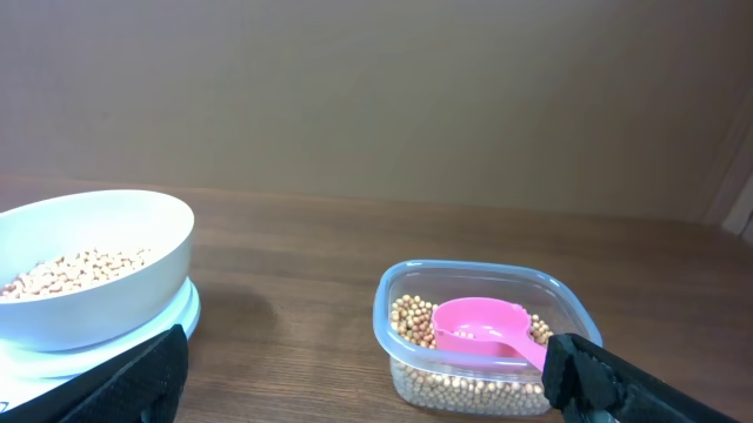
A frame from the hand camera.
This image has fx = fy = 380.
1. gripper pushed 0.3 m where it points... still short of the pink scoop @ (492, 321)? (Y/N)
N.
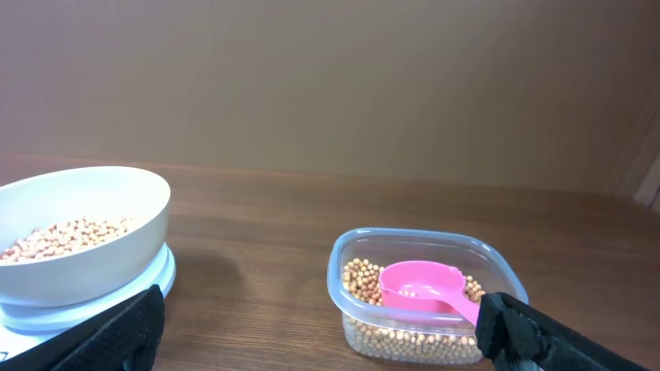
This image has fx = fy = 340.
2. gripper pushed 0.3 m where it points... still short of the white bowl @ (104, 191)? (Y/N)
N.
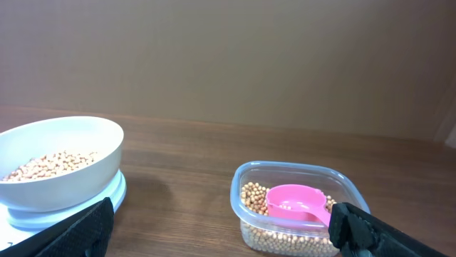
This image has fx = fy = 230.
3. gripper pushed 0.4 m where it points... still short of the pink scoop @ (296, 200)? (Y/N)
N.
